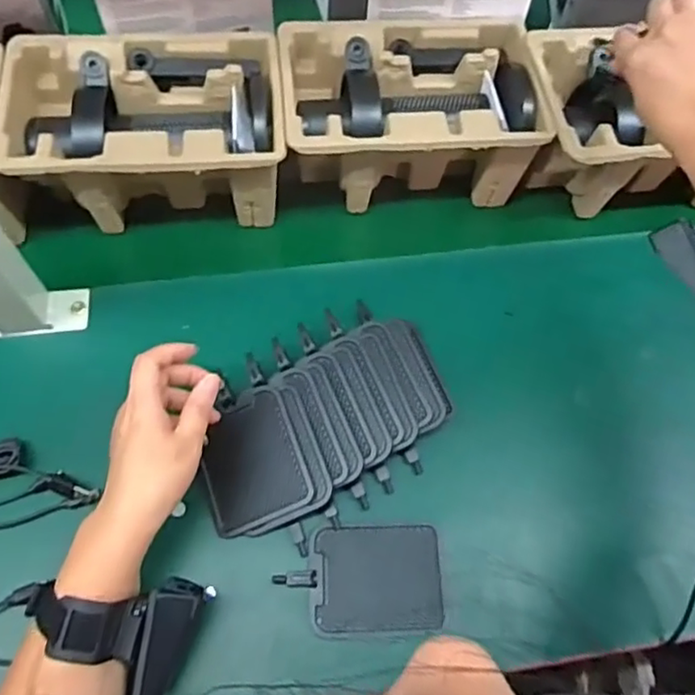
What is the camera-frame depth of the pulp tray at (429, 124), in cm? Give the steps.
Edges: (283, 116), (552, 116)
Real size across the view ≈ 25.0 cm
Size in pixels = 552 − 283 = 269 px
Focal length ≈ 630 px
Depth = focal length × real size / size in pixels = 630 × 25.0 / 269 = 58.6 cm
